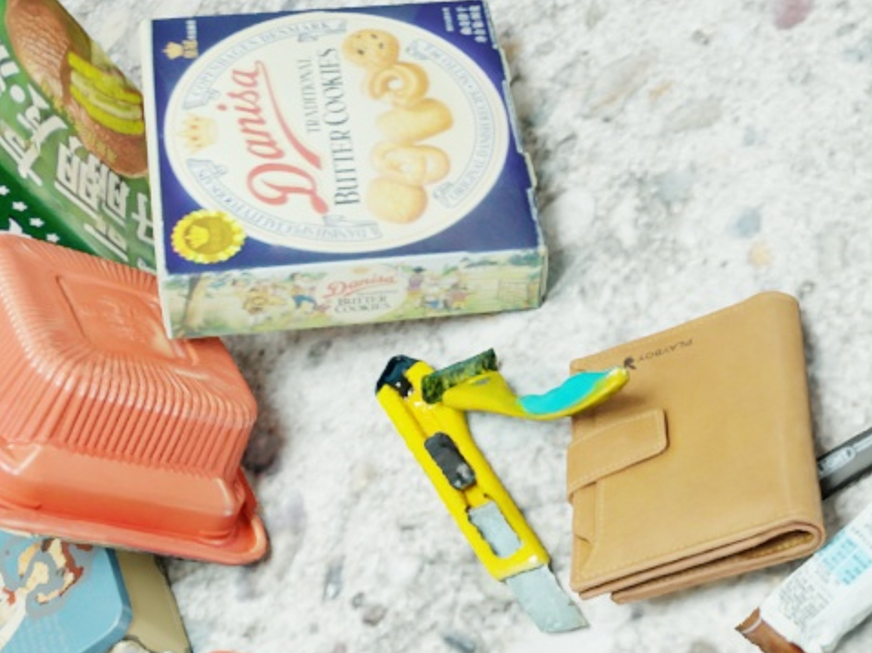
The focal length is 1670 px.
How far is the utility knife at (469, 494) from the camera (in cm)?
75.7
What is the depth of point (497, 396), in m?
0.713
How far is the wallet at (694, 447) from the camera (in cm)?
69.3
